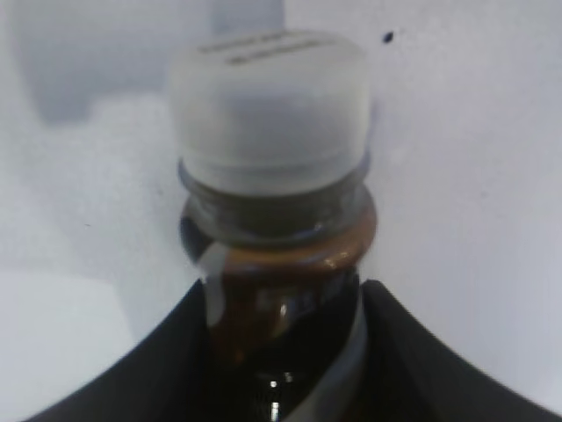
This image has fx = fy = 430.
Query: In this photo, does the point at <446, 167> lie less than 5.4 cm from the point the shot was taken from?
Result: No.
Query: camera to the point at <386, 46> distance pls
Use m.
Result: 0.092 m.
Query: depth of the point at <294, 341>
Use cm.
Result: 7.7 cm or so.
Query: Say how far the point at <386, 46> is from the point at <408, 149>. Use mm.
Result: Roughly 27 mm.
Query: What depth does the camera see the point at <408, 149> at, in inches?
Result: 4.2 in from the camera.
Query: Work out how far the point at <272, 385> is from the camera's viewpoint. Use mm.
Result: The camera is 81 mm from the point at <272, 385>.
